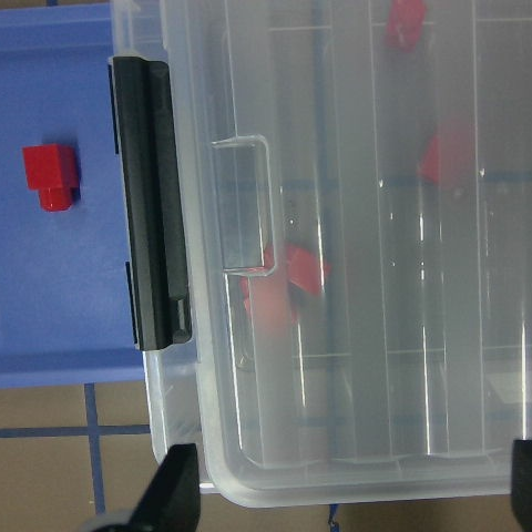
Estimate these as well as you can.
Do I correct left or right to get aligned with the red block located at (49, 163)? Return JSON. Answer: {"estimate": "left"}
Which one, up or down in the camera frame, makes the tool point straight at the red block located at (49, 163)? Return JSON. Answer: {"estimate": "up"}
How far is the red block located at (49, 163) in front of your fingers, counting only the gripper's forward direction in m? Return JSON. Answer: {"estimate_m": 0.304}
